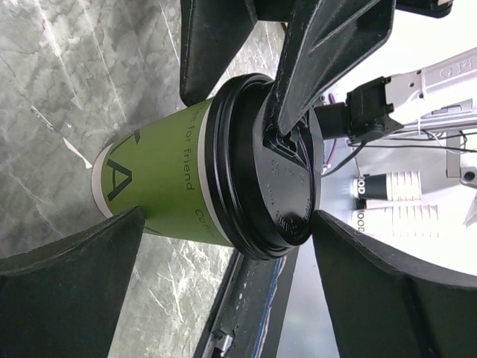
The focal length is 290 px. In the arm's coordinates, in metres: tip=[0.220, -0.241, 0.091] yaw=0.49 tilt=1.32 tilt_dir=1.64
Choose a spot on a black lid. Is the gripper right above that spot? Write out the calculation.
Black lid: at (267, 182)
Where the gripper would land: (225, 215)
Error right in the image ≈ -0.015 m, ignoring height (the point only appears right of the landing spot because of the viewpoint)
Error up in the image ≈ 0.012 m
Image right, in the arm's axes = (cos(yaw), sin(yaw)) = (cos(0.49), sin(0.49)) = (0.882, 0.471)
Image up, in the arm's axes = (-sin(yaw), cos(yaw)) = (-0.471, 0.882)
Move = error right × image right + error up × image up = -0.015 × (0.882, 0.471) + 0.012 × (-0.471, 0.882) = (-0.019, 0.004) m
Target = tip + move = (0.220, -0.241) + (-0.019, 0.004) = (0.201, -0.237) m
Length of the move = √((-0.019)² + 0.004²) = 0.019 m
Lined up (within 0.02 m)? 0.019 < 0.02, so yes
